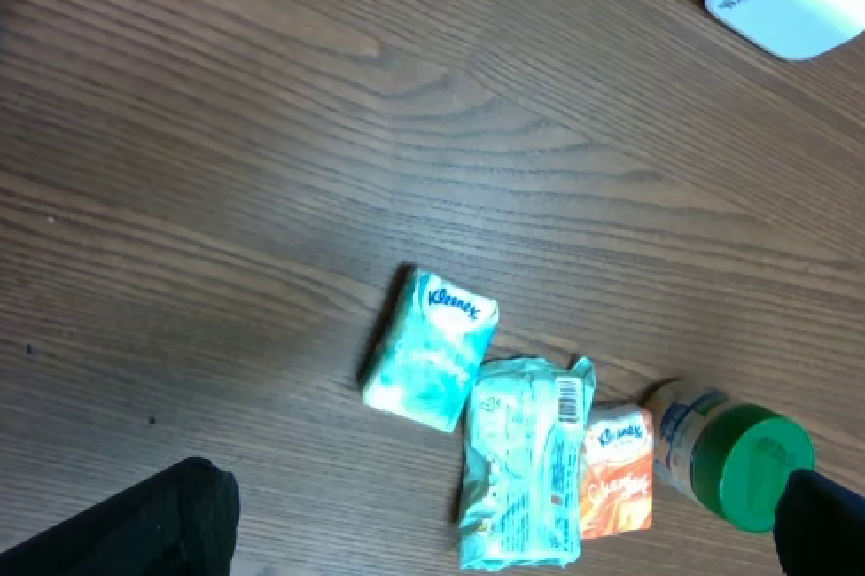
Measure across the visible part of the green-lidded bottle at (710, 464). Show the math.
Physical size ~ 6.1 cm
Edge pixels: (690, 497), (749, 405)
Size in the image = sqrt((749 - 690)**2 + (497 - 405)**2) = 109 px
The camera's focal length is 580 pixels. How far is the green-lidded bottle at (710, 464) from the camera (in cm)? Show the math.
Distance = focal length * physical size / size in the image = 580 * 6.1 / 109 = 32.5 cm
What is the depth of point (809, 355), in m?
0.422
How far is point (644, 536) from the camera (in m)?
0.390
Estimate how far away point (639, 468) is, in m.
0.345
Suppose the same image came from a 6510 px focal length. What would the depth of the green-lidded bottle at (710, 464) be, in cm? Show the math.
Distance = focal length * physical size / size in the image = 6510 * 6.1 / 109 = 364.3 cm
